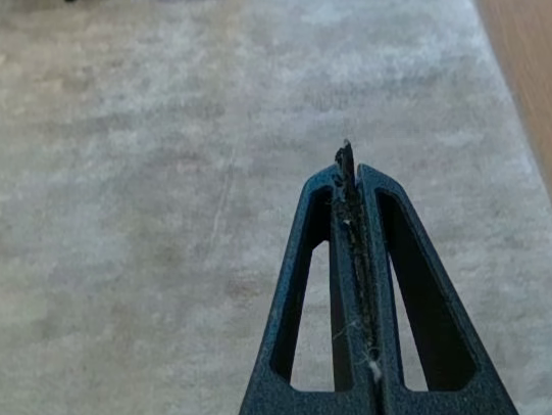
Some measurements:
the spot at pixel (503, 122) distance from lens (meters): 1.00
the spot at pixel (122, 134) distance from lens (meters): 1.05
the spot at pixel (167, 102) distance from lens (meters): 1.08
